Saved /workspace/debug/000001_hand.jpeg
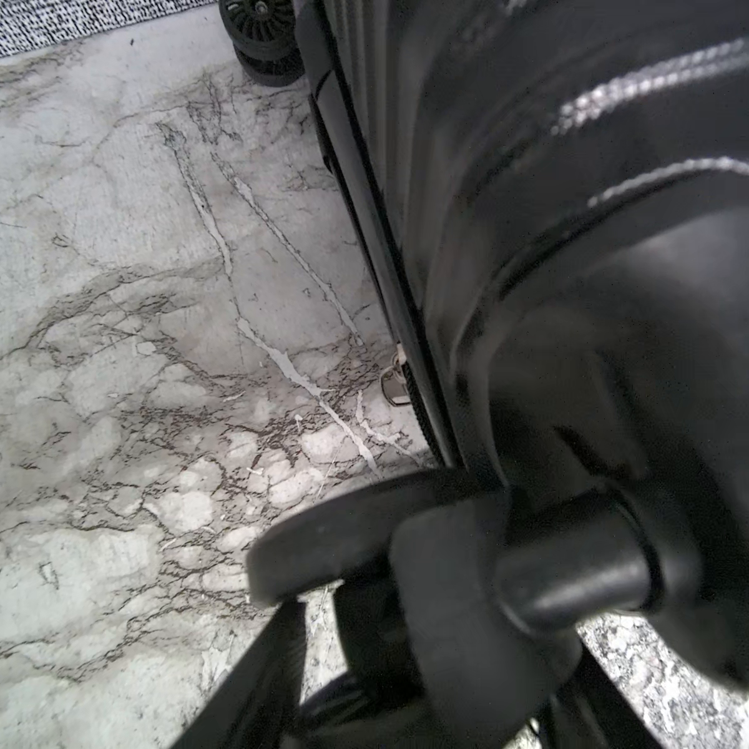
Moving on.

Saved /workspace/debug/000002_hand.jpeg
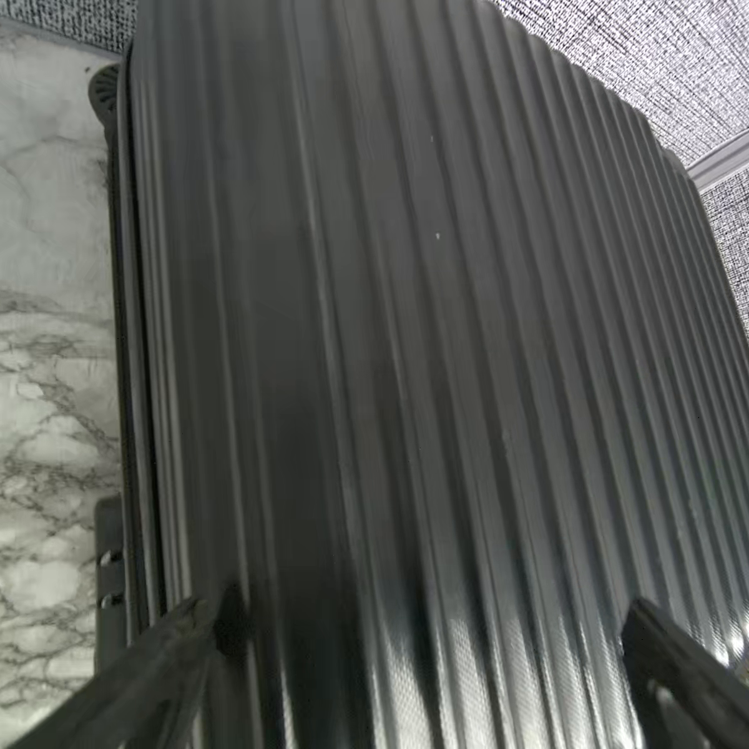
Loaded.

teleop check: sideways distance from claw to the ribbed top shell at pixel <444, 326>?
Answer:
1.2 cm right.
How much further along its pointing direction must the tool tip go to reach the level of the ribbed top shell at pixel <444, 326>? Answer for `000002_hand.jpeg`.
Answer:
6.1 cm.
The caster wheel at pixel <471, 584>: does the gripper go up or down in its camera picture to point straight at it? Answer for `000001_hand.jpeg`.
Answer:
Up.
